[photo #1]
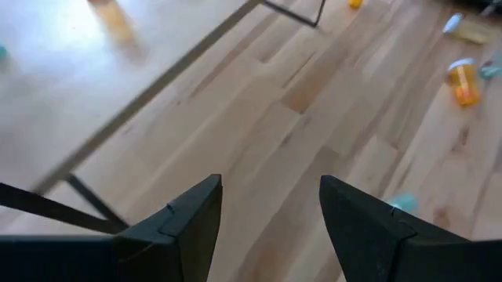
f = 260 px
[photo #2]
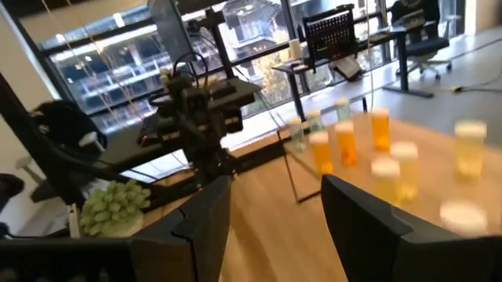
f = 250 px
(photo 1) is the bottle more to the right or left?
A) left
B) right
B) right

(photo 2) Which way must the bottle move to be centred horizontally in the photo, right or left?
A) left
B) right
A) left

